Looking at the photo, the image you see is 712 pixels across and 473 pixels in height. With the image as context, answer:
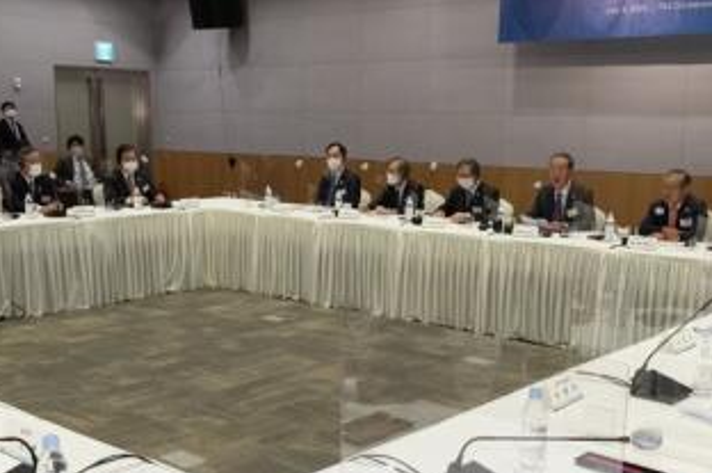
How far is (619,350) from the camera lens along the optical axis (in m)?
2.99

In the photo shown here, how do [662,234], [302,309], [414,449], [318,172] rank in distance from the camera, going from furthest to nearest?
[318,172] → [302,309] → [662,234] → [414,449]

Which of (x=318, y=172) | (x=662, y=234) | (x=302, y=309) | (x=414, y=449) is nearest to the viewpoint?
(x=414, y=449)

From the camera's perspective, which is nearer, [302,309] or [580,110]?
[302,309]

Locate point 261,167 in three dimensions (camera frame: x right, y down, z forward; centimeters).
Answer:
(-122, -87, 1088)

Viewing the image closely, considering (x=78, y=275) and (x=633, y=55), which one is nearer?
(x=78, y=275)

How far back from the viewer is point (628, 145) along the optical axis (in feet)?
25.6

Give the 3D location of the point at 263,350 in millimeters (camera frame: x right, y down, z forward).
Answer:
(-604, 750, 5398)

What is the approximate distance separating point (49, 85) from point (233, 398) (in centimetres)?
781

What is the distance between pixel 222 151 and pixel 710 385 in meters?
9.42

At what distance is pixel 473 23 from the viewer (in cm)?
875

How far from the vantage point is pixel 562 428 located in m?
2.22

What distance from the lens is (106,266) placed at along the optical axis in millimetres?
6594

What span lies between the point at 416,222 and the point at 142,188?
2.90 meters

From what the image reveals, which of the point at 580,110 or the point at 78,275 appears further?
the point at 580,110

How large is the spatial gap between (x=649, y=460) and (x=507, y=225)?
3.68m

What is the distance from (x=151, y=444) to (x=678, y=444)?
2498 millimetres

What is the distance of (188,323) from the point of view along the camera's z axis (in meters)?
6.09

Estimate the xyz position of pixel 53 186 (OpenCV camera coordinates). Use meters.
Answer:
(-2.61, -0.42, 7.29)

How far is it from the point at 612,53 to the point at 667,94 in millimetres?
655

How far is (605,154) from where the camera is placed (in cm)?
795

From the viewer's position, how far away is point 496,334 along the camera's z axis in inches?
217

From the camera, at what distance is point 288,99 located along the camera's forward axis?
34.5 ft
